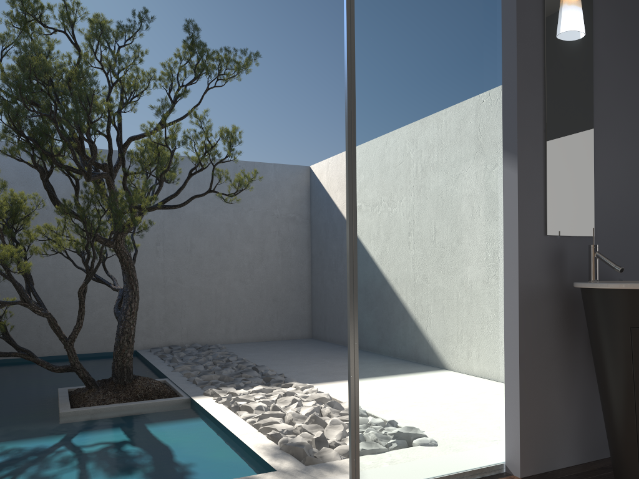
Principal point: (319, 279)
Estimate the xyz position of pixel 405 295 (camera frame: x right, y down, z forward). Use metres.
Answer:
(0.40, 0.08, 2.58)

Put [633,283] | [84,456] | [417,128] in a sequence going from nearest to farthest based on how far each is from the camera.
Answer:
[633,283] → [417,128] → [84,456]

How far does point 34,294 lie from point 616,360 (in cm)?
435

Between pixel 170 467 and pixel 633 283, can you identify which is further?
pixel 170 467

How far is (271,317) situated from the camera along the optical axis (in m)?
8.55

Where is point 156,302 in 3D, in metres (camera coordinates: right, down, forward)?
(-2.30, 0.33, 7.79)

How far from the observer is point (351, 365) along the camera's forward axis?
8.00 ft

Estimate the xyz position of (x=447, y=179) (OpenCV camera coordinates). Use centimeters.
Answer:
(62, -49, 268)

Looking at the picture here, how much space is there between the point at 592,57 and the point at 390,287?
5.61ft

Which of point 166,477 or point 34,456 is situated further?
point 34,456

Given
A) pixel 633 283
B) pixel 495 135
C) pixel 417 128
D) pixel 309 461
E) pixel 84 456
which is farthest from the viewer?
pixel 84 456

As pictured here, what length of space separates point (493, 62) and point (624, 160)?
0.97m

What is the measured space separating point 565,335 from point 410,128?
53.2 inches

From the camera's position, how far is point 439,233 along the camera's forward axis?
105 inches

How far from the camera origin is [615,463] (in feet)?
8.37

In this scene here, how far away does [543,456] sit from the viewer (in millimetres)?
2815

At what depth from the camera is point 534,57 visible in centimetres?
277

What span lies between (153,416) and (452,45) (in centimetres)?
331

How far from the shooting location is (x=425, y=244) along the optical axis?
2.63 m

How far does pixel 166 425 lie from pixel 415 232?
2.45 metres

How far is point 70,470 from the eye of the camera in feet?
10.1

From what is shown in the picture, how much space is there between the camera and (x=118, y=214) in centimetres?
404
